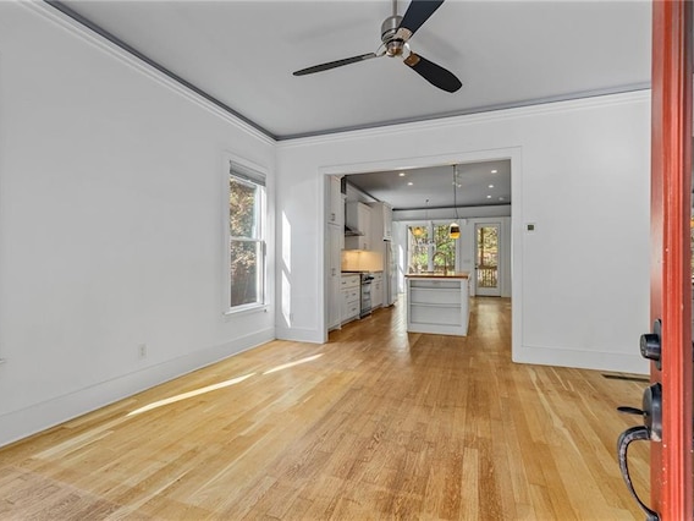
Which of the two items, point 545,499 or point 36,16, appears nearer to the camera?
point 545,499

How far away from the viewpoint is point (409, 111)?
413cm

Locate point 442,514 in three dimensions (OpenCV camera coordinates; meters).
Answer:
(0.43, 1.14, 1.61)

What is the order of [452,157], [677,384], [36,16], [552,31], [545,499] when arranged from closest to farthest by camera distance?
1. [677,384]
2. [545,499]
3. [36,16]
4. [552,31]
5. [452,157]

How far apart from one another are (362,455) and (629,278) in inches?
132

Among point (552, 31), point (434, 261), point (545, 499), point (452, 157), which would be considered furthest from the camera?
point (434, 261)

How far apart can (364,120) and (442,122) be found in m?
0.93

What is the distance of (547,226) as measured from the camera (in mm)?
3914

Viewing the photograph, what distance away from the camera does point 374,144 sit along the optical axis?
14.9 feet

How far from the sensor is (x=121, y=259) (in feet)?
9.10

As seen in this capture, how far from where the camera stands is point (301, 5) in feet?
7.74

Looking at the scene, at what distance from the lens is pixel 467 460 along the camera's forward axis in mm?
2039

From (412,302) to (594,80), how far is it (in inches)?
140

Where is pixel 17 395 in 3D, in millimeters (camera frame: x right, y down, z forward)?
(-2034, 833, 2114)

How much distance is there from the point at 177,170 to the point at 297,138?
6.43 feet

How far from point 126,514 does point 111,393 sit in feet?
4.62

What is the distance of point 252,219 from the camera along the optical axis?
15.1 ft

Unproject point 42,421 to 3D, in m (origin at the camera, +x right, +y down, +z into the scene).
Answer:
(-1.98, 1.04, 2.23)

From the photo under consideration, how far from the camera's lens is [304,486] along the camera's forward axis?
70.1 inches

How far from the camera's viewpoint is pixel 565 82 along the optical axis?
3.51m

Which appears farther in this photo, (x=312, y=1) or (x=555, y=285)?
(x=555, y=285)

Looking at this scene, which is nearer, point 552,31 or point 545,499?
point 545,499

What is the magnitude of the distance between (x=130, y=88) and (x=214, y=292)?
6.66ft
